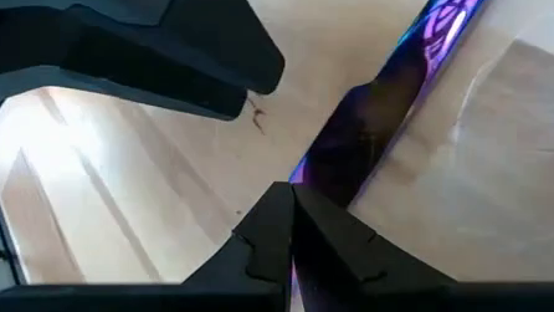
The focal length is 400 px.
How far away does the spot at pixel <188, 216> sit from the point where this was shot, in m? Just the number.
0.148
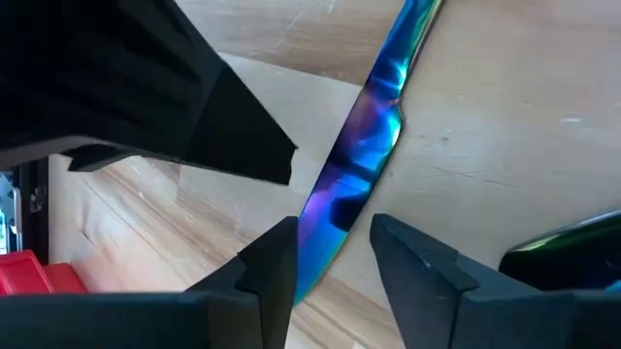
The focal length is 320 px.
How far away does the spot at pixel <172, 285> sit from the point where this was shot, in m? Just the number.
0.187
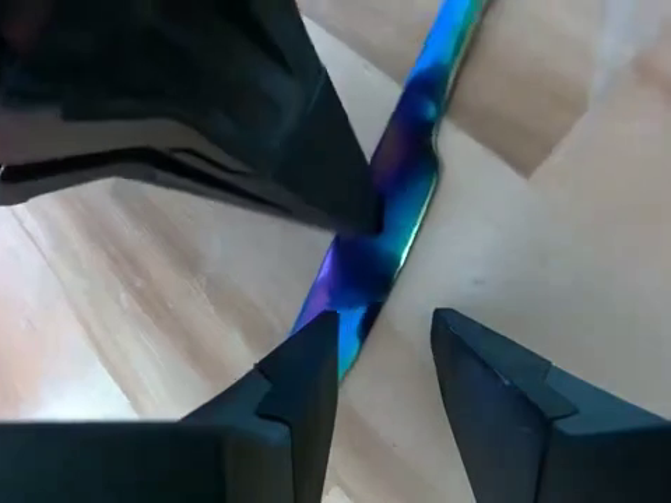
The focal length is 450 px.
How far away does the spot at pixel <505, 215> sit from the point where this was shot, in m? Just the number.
0.105
